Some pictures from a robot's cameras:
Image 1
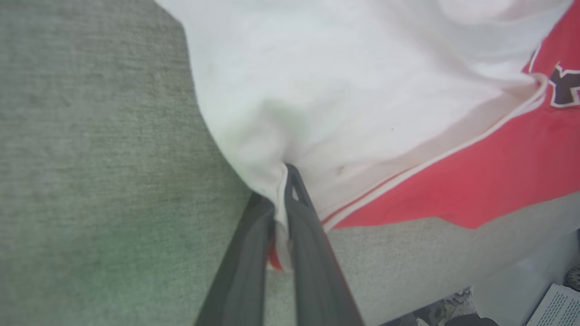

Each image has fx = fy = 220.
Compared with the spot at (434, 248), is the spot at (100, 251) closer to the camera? Yes
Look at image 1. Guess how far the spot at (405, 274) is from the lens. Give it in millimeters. Approx. 147 millimeters
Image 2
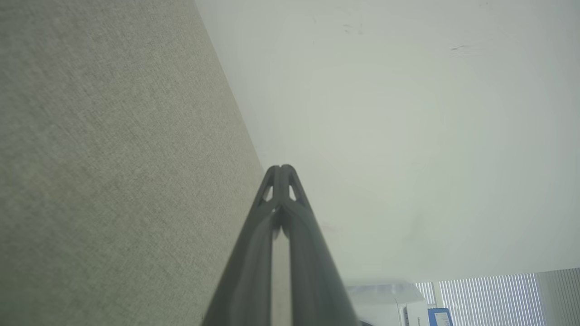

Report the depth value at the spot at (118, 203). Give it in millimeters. Approx. 157 millimeters
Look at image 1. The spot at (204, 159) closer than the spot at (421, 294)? Yes
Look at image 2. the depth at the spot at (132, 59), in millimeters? Approx. 189 millimeters
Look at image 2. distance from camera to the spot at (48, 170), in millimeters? Approx. 120 millimeters
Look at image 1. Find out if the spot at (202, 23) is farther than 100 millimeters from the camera No
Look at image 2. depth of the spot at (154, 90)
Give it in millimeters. Approx. 207 millimeters
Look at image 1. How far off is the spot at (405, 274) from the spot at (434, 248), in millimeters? Approx. 27 millimeters
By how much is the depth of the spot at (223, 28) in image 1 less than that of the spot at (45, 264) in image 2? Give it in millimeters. 41 millimeters
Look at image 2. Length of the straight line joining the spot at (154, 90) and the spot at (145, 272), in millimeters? Approx. 159 millimeters
